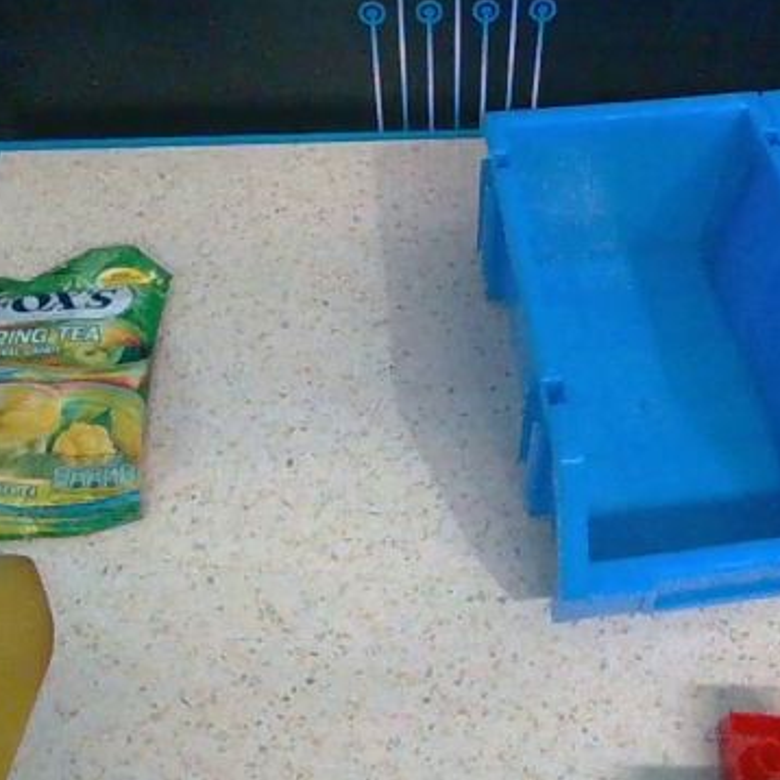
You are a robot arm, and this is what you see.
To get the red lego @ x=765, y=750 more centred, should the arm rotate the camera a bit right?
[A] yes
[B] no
[A] yes
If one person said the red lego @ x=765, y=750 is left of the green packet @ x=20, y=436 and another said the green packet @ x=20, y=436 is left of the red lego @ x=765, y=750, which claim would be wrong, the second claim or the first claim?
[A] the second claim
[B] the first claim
[B] the first claim
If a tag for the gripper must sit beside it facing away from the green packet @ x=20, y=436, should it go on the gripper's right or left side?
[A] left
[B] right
[B] right
